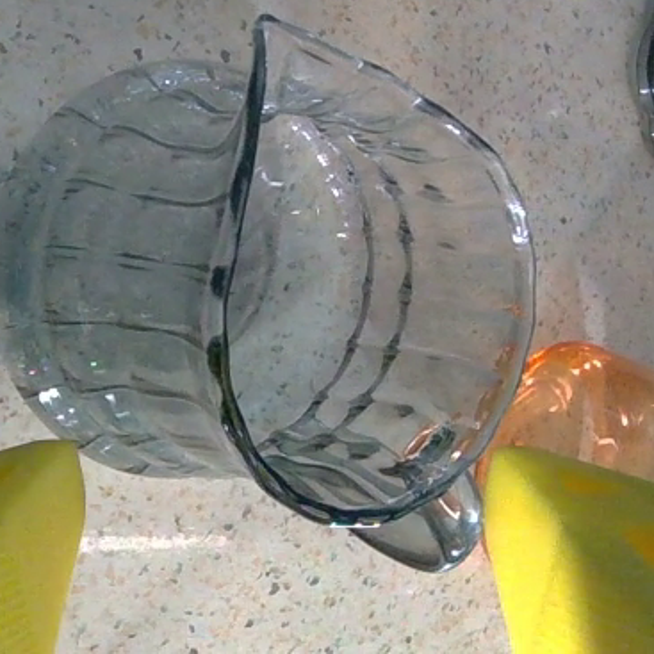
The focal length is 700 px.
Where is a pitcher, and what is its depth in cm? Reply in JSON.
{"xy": [262, 275], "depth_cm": 22.0}
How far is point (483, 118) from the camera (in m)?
0.272
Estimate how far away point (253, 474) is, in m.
0.109
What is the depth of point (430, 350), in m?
0.164
